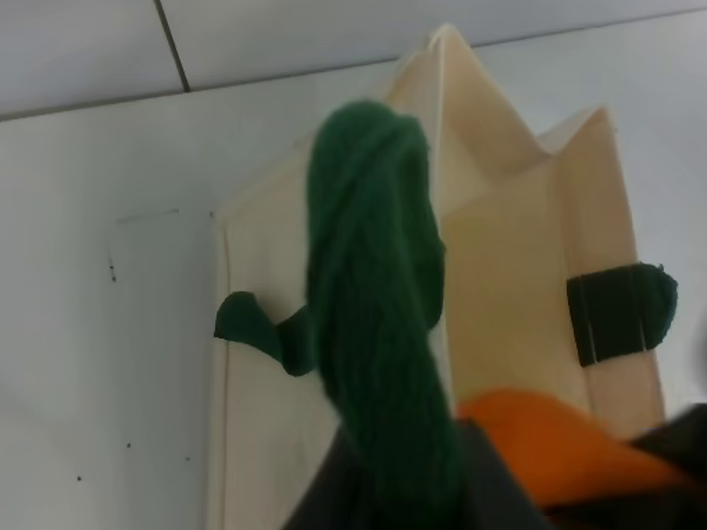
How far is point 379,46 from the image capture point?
1.565ft

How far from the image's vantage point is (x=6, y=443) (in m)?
0.427

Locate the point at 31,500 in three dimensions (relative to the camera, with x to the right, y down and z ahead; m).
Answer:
(-0.157, 0.115, 0.420)

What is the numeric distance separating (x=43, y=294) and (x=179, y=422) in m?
0.098

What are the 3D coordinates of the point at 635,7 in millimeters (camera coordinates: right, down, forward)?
(164, -150, 490)

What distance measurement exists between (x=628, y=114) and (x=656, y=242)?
0.078 metres

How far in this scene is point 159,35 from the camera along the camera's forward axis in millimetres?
429

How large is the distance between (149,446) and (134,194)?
134 millimetres

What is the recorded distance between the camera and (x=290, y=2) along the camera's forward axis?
1.386 ft

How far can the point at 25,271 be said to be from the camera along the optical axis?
44.9cm

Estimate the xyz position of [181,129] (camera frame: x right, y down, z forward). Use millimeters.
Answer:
(-95, -74, 471)

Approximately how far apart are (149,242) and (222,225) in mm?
39

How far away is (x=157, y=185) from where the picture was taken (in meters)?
0.462

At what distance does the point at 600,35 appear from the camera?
1.634 feet

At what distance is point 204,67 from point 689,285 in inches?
11.47

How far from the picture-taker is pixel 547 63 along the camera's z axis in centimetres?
49.3

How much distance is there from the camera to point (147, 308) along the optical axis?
445 mm

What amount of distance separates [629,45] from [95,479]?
15.02 inches
